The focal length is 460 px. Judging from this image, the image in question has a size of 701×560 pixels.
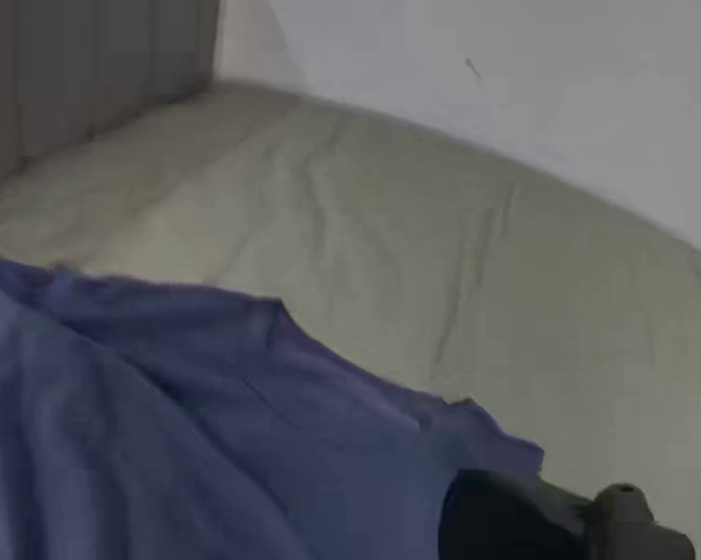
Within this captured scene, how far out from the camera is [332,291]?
1.490 ft

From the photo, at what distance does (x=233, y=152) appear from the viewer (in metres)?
0.652

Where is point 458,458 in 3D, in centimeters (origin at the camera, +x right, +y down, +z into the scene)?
(8.7, 13.1, 33.5)

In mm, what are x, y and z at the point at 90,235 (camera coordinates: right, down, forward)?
(-260, -45, 414)

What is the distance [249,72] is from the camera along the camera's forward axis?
104.2cm

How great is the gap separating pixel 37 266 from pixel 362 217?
38.7cm

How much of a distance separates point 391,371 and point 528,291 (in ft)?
0.863

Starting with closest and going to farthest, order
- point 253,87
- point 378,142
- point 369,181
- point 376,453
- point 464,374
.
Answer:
point 376,453 → point 464,374 → point 369,181 → point 378,142 → point 253,87

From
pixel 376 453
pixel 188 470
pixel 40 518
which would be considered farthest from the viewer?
pixel 376 453

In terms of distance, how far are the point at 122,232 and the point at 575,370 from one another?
503 mm

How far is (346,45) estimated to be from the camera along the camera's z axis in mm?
975

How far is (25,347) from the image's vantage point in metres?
0.256

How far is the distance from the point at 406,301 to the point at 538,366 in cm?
15.4

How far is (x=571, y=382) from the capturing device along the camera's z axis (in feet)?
1.496

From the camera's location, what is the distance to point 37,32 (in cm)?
42.0

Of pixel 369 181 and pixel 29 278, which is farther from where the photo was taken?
pixel 369 181

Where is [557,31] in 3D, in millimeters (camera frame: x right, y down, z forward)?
(483, -508, 873)

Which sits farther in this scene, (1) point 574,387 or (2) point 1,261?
(1) point 574,387

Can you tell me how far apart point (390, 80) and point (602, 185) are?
565 millimetres

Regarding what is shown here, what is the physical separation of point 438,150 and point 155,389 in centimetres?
75.8

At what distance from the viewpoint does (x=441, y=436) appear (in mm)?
348

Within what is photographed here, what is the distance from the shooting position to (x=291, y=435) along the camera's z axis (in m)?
0.312

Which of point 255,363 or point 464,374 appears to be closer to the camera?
point 255,363
